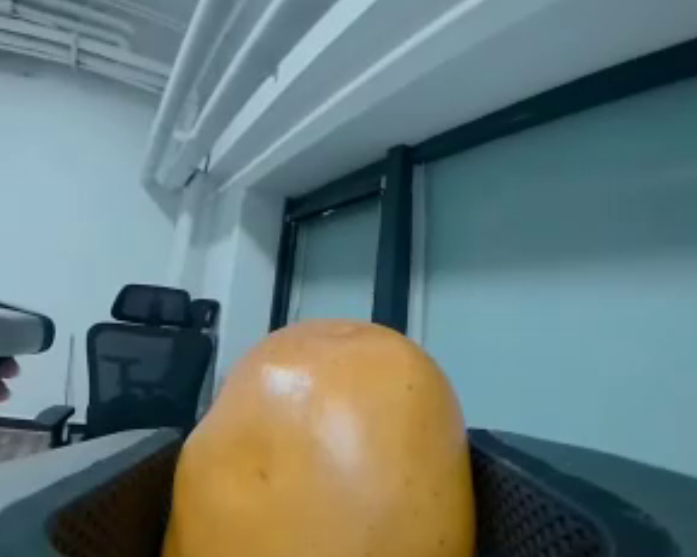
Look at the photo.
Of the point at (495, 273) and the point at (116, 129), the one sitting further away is the point at (116, 129).
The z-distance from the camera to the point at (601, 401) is 0.76 m.
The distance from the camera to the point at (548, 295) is 0.91 m.
